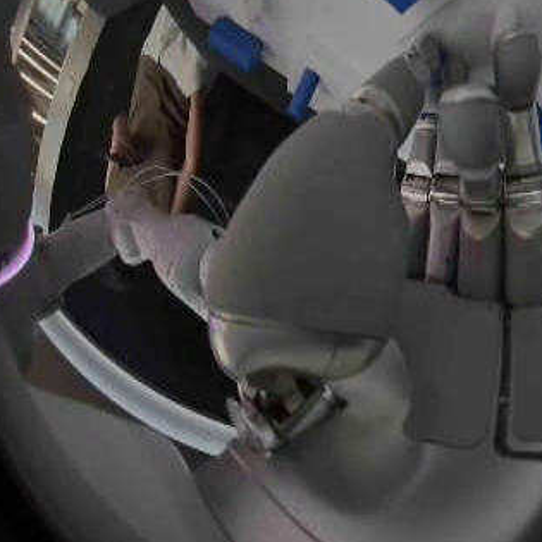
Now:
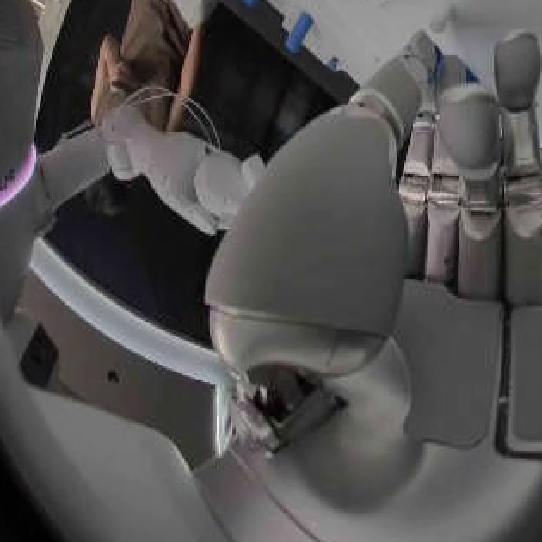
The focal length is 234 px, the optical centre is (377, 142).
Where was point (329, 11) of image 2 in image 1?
[337, 60]
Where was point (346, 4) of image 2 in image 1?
[358, 46]
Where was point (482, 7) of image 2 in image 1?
out of view
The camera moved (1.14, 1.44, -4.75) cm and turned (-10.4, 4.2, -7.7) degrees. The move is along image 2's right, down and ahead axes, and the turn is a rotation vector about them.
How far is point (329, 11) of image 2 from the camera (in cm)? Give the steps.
Match in image 1: (337, 60)
Lens distortion: too large to triangulate
Estimated depth ≈ 21.3 cm
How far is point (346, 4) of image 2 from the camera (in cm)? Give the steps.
Match in image 1: (358, 46)
Lens distortion: too large to triangulate
Estimated depth ≈ 19.2 cm
